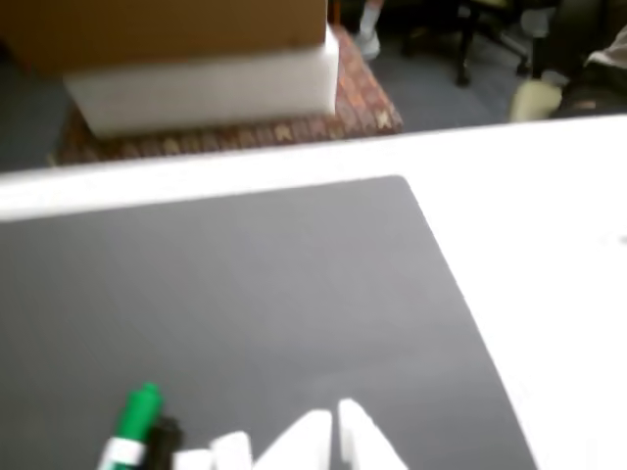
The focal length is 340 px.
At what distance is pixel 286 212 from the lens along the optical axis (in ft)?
0.921

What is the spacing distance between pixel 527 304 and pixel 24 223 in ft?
1.262

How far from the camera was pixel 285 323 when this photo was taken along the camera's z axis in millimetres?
231

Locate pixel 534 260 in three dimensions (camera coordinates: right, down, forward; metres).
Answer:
(0.169, 0.016, 0.259)

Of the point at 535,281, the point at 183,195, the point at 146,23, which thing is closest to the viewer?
the point at 535,281

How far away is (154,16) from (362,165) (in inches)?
11.32

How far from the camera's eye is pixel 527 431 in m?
0.198

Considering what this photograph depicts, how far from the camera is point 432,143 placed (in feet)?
1.071

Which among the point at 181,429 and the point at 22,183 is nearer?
the point at 181,429

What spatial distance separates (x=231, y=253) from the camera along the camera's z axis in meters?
0.259

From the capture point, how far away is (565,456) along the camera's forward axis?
0.191 metres

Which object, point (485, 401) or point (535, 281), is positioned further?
point (535, 281)

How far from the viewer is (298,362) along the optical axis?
0.712ft

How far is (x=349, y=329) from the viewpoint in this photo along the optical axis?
23.0cm

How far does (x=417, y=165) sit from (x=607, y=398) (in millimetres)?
214

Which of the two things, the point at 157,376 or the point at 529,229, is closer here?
the point at 157,376

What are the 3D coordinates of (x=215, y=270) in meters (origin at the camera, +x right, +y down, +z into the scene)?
(-0.071, 0.023, 0.250)

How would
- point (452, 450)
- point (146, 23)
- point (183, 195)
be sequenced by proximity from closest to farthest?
point (452, 450) < point (183, 195) < point (146, 23)

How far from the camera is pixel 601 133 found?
1.106 ft

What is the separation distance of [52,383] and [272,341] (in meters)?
0.135

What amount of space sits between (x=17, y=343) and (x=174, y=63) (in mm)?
347

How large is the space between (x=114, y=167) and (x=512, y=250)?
34.1 centimetres

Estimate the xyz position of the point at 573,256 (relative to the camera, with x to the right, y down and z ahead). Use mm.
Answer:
(201, 13, 261)
